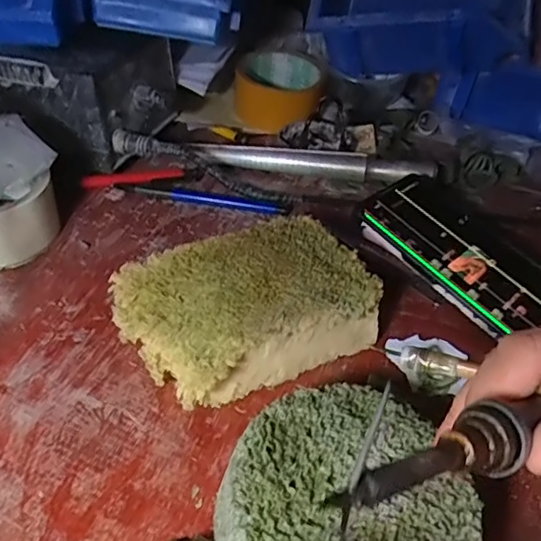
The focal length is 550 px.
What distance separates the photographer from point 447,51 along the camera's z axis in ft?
1.546

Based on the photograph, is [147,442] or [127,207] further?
[127,207]

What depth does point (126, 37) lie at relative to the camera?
423 millimetres

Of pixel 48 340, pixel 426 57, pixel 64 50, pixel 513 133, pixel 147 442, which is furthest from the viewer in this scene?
pixel 513 133

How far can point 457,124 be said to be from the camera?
52.2 centimetres

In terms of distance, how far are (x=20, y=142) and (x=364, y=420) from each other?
26.4cm

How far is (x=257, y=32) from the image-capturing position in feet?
1.857

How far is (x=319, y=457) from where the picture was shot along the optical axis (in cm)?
22.7

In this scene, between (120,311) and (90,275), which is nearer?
(120,311)

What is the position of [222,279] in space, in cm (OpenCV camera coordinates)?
(-2.7, 0.5, 30.4)

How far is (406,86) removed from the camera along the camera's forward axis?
21.56 inches

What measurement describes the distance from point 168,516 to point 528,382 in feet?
0.539

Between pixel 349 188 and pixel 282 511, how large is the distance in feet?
0.991

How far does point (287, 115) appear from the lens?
0.505 metres

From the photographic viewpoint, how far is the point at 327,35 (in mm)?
457

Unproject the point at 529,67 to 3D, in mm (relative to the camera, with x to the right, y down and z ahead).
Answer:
(228, -179, 481)

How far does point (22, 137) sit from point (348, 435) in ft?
0.883

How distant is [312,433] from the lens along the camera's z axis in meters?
0.235

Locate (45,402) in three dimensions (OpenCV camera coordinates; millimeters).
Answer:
(-118, 70, 287)

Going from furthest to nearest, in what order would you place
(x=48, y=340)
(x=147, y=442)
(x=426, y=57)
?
(x=426, y=57) > (x=48, y=340) > (x=147, y=442)

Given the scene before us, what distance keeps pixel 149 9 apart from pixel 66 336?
0.247m

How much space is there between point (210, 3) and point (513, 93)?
0.304 meters

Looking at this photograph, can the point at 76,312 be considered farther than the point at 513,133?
No
